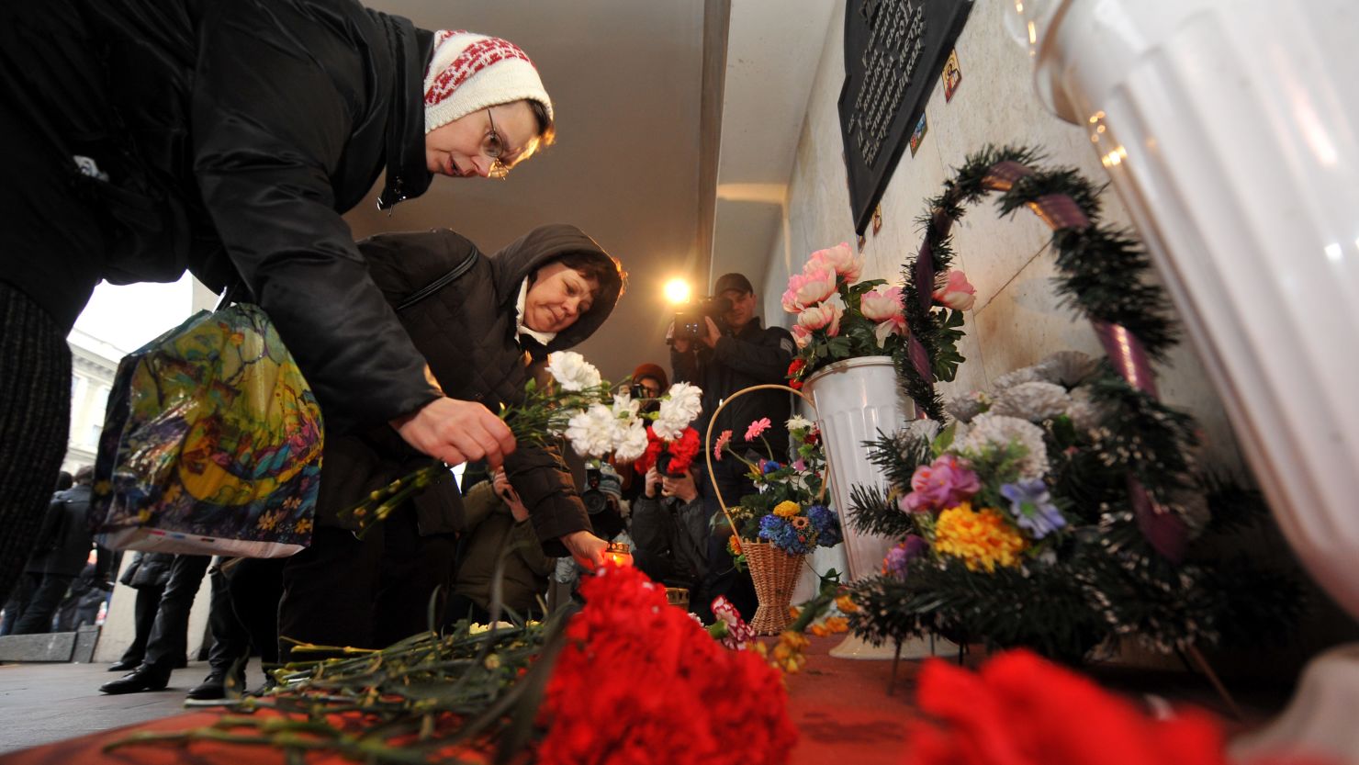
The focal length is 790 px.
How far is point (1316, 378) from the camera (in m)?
0.667
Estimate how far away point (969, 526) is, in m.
0.967
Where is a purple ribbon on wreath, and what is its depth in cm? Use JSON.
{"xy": [1106, 334], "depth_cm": 86.9}
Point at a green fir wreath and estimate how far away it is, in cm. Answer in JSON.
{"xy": [1086, 470], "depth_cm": 94.0}
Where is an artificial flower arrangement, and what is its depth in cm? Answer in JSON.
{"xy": [1047, 532], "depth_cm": 92.7}
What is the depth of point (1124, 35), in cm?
76.8
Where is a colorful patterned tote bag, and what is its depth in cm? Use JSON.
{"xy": [211, 444], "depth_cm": 109.7}
